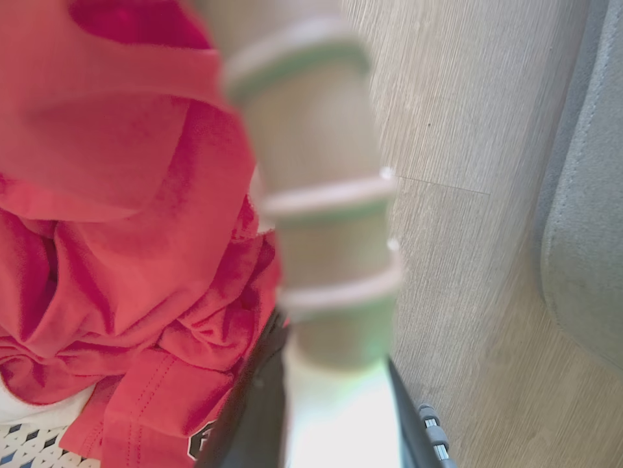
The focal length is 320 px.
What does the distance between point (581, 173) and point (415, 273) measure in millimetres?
177

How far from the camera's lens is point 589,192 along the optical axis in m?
0.225

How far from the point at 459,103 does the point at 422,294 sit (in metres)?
0.210

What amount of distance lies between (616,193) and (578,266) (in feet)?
0.191

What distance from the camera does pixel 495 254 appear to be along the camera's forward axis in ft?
1.149

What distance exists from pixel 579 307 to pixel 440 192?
0.536 feet

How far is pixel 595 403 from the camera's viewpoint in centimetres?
36.8

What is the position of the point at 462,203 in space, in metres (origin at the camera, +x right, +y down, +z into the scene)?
(0.164, -0.034, 0.347)

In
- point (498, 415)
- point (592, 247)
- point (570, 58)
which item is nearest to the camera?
point (592, 247)

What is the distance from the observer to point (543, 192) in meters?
0.331

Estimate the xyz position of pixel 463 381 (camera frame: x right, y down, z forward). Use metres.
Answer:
(0.182, 0.176, 0.381)

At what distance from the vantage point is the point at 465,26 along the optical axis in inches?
12.64

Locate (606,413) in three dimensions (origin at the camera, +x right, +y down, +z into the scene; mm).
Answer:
(354, 216, 368)

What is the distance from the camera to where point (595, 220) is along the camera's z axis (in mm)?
215

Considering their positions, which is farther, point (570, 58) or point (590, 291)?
point (570, 58)

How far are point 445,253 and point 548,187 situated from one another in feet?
0.404

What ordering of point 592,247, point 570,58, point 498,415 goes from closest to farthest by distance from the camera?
point 592,247 < point 570,58 < point 498,415

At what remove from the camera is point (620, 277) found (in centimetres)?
19.1

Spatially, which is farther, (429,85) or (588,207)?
(429,85)

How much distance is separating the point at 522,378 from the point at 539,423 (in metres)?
0.065

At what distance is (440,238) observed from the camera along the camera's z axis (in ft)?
1.166

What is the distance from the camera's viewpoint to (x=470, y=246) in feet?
1.156
